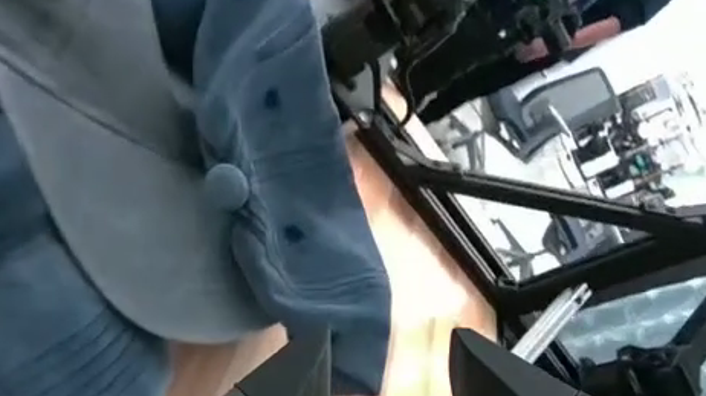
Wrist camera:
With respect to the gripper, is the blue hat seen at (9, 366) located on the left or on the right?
From what I can see, left.
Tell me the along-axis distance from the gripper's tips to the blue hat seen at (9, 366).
Approximately 0.033 m.
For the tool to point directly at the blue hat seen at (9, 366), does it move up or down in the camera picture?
Down in the wrist-cam view.
